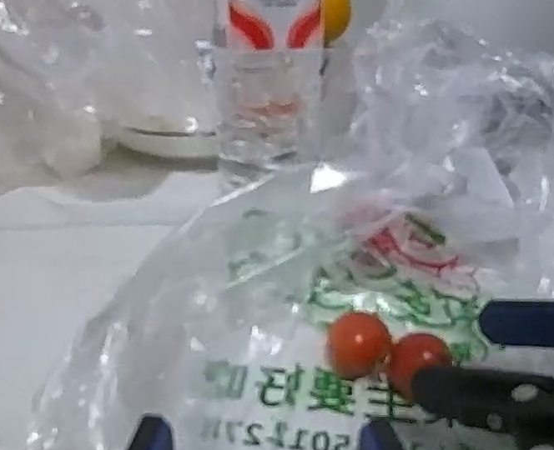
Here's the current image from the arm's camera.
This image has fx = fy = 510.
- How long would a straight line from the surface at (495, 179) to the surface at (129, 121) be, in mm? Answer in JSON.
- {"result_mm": 247}
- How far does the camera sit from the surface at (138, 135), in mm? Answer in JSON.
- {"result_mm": 373}
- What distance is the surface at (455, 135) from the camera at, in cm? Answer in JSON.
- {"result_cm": 26.5}
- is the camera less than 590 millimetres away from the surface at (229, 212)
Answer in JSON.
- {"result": true}
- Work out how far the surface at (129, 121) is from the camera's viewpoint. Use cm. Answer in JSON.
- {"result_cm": 35.5}
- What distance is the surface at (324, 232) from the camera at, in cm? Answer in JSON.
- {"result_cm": 25.2}
